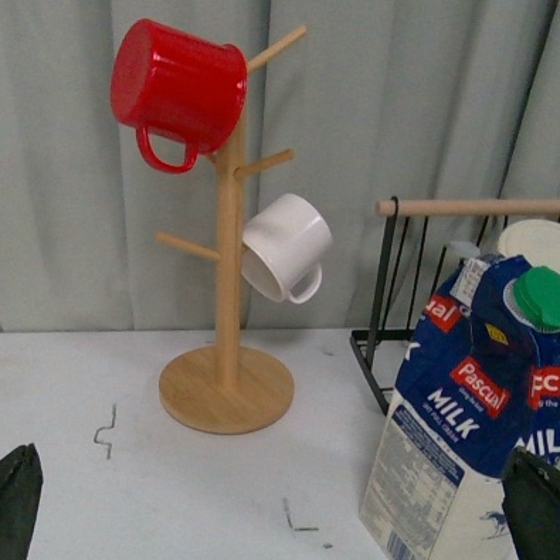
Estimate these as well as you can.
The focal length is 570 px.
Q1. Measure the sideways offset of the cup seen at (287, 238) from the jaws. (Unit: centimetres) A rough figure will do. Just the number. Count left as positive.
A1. -5

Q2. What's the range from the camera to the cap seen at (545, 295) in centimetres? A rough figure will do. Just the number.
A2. 26

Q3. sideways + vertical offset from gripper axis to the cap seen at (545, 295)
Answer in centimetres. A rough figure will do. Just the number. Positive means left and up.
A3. -15, -5

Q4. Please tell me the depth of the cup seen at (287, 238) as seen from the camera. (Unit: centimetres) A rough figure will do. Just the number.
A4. 46

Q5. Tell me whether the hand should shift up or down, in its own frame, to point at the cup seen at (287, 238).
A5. down

